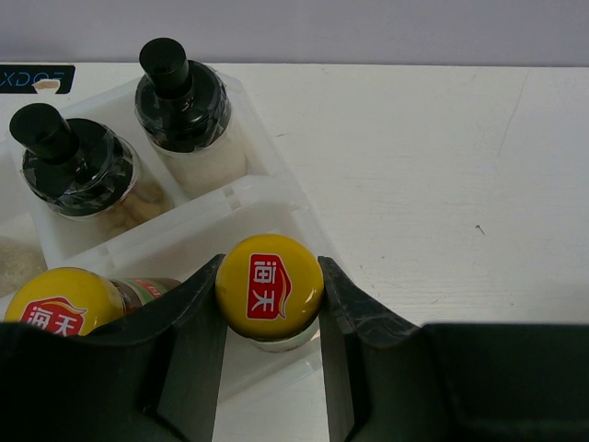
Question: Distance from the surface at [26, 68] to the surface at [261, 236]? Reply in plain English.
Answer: Straight line: 40.2 cm.

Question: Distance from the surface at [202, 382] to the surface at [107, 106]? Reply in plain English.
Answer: Straight line: 23.4 cm.

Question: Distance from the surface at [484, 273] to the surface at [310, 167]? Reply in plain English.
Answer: Straight line: 17.5 cm.

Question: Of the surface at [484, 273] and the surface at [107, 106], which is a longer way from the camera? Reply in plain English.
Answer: Looks like the surface at [484, 273].

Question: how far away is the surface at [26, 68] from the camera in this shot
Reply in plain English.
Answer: Approximately 37.2 cm.

